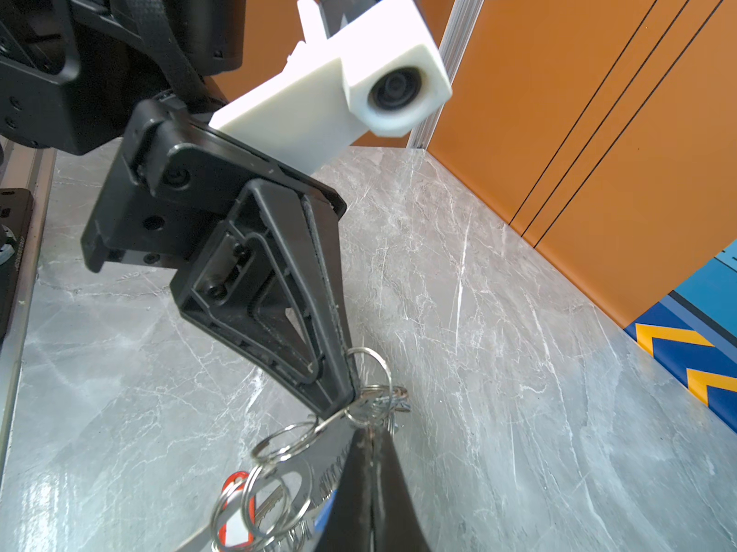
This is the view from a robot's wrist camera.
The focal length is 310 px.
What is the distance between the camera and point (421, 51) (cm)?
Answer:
9.2 cm.
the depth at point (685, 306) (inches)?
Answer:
Estimated at 18.3 in.
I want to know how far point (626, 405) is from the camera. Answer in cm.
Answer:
Roughly 39.4 cm.
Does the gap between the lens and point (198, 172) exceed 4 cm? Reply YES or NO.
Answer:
YES
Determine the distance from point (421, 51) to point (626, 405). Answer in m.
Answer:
roughly 0.484 m
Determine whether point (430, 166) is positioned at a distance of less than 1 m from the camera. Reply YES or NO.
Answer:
YES
